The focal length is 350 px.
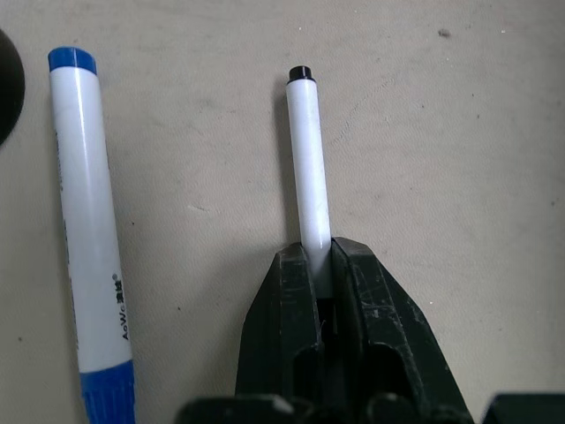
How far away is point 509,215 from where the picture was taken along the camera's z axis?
108 mm

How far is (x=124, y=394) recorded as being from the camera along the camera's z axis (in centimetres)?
7.8

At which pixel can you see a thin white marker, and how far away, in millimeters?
(308, 177), 98 millimeters

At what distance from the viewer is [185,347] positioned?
0.302ft

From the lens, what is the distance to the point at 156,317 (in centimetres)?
9.3

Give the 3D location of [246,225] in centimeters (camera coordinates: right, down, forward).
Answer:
(-1.0, 0.3, 10.0)

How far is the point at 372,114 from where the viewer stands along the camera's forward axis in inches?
4.39

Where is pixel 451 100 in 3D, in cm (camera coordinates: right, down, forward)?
(5.6, -3.8, 11.6)

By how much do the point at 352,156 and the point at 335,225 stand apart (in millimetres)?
23

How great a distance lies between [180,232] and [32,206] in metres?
0.042

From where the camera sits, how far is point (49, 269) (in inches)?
3.67

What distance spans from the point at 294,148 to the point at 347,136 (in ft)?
0.063

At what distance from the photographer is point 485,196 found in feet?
0.357

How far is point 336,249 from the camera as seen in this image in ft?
0.297

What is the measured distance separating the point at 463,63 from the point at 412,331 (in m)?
0.101
